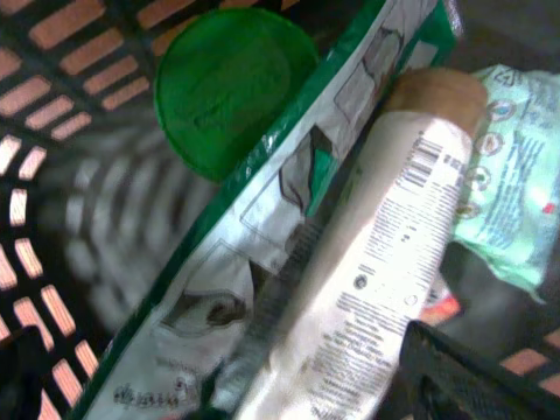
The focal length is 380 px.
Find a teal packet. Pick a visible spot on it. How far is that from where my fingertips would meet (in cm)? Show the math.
Where the fingertips would meet: at (222, 344), depth ≈ 9.5 cm
Teal packet: at (537, 133), depth ≈ 19.1 cm
Ahead = object depth - fingertip depth = 19.1 - 9.5 = 9.6 cm
Right of the fingertips ≈ 15.9 cm
Down from the fingertips ≈ -7.3 cm
Total distance = √(ahead² + right² + down²) = √(9.6² + 15.9² + (-7.3)²) = 20.0 cm
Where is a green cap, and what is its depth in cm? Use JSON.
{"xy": [239, 62], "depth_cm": 13.9}
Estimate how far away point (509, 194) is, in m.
0.19
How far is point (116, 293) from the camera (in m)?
0.23
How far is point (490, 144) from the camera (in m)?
0.19
